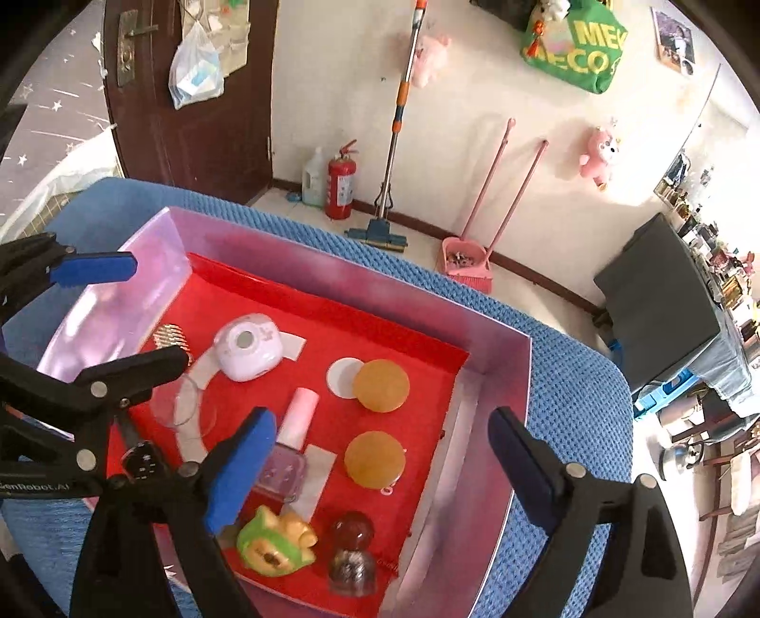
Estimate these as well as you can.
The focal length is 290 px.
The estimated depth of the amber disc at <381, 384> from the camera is 19.6 centimeters.
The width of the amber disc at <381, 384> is 3.8 centimeters.
